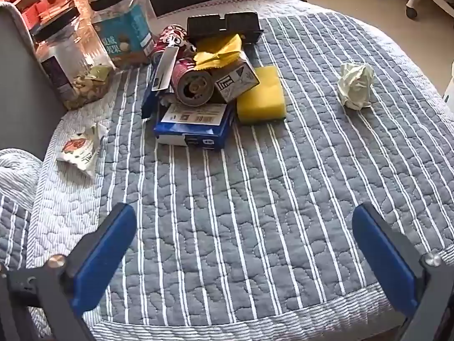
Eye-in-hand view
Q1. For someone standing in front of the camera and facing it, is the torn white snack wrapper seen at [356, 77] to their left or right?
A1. Left

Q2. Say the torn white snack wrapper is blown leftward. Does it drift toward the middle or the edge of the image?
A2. The middle

